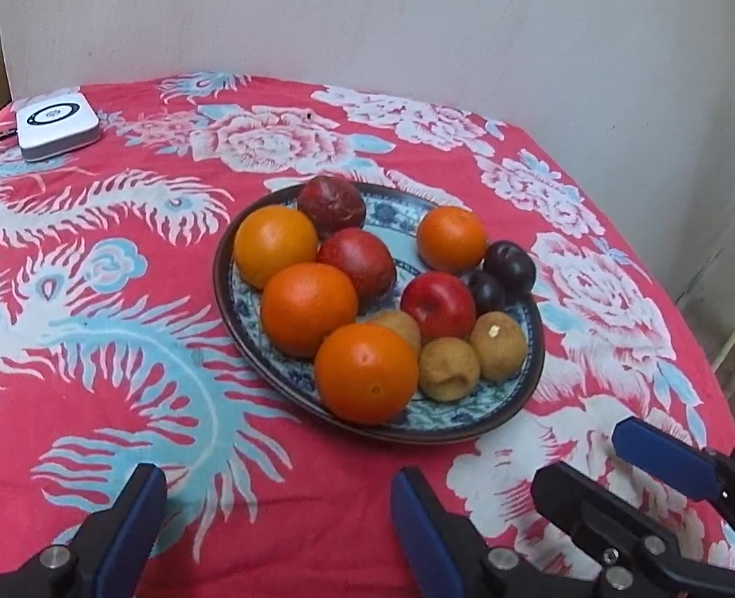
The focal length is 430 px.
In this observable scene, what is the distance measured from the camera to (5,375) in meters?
0.115

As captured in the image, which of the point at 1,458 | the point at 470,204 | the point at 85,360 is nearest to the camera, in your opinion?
the point at 1,458

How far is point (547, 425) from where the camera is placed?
171mm

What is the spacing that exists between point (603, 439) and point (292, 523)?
0.492ft

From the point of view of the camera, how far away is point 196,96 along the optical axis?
310 mm

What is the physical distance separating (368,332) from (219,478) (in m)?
0.065

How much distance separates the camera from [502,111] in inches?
17.88

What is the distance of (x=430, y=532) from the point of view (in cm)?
8.7

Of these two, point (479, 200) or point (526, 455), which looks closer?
point (526, 455)

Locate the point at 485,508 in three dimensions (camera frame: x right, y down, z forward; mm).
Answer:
(46, 73, 137)

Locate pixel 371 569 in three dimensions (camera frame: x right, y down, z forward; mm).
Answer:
(5, 81, 112)

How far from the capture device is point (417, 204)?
23.4 cm

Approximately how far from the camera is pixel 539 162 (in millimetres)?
413

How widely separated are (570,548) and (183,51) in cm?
44.2

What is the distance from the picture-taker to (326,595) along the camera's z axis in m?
0.102

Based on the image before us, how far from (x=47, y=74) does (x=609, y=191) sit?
0.735 metres

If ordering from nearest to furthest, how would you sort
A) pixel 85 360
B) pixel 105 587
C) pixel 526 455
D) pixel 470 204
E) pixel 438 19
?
pixel 105 587 < pixel 85 360 < pixel 526 455 < pixel 470 204 < pixel 438 19

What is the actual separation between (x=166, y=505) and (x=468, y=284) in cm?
14.5

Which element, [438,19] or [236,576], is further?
[438,19]

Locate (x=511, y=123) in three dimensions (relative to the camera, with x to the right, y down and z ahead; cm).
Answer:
(18.2, -21.4, 46.7)

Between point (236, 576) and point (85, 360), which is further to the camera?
point (85, 360)

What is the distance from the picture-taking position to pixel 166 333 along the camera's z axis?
0.491ft

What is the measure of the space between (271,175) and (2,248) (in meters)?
0.160
